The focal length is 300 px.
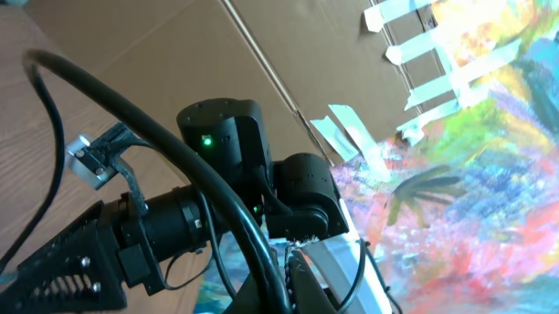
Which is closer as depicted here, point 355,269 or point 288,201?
point 288,201

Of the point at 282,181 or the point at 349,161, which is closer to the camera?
the point at 282,181

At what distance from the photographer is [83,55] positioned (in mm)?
787

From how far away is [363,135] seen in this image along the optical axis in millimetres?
902

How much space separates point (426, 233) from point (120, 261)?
3.701ft

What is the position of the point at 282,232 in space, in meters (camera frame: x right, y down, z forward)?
(0.003, 0.068, 0.270)

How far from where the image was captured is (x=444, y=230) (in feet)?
3.591

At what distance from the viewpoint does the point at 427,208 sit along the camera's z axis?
3.427ft

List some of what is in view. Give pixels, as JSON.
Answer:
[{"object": "black cable strand", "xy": [252, 239]}]

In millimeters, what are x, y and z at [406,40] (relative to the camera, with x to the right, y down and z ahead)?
(335, -306, 768)

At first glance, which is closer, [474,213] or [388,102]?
[388,102]

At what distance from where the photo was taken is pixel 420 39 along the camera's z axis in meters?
0.767

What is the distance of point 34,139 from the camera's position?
60.3cm

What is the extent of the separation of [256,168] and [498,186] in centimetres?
107.0

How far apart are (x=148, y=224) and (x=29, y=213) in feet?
1.453

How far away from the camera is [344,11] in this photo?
0.736 m

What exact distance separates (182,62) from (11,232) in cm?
51.6

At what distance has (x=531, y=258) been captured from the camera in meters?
1.162
